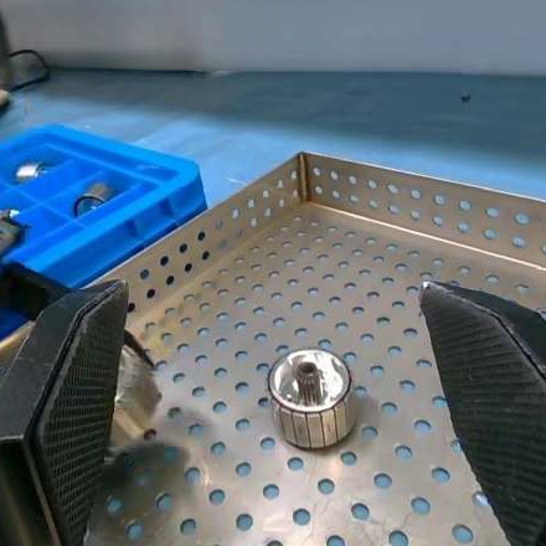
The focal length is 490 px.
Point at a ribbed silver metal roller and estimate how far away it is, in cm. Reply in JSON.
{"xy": [313, 400], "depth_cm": 18.2}
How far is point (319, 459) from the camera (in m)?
0.18
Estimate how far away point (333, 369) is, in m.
0.19
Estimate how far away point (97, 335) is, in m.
0.08
